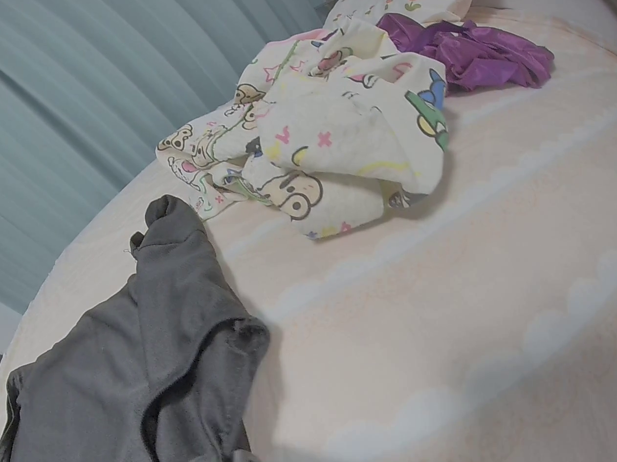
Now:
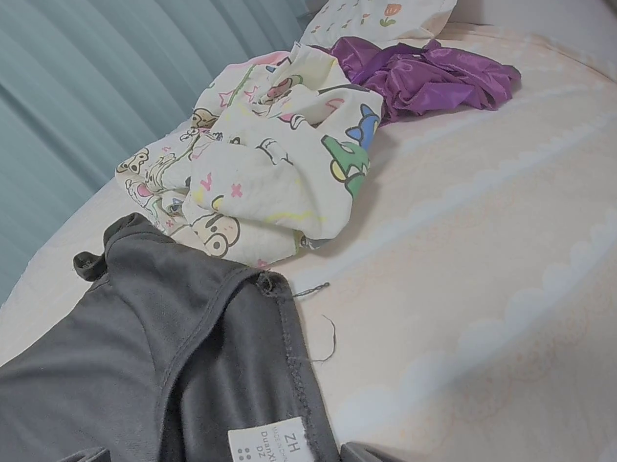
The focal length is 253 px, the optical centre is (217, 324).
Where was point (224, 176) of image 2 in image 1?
[307, 126]
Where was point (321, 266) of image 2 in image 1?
[411, 230]
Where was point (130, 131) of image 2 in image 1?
[152, 126]
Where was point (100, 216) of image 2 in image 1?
[130, 207]
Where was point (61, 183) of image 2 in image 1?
[85, 182]
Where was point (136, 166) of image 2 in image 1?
[179, 142]
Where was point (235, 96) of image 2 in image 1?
[281, 71]
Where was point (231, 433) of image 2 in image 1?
moved
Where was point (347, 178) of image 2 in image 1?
[436, 133]
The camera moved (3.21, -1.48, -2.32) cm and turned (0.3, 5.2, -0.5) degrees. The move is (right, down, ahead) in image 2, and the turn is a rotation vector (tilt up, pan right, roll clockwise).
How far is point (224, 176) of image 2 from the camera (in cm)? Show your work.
Match in image 1: (307, 126)
Lens distortion: too large to triangulate
Depth ~ 12.9 cm
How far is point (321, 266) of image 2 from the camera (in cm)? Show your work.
Match in image 1: (411, 230)
Lens distortion: too large to triangulate
Depth ~ 13.8 cm
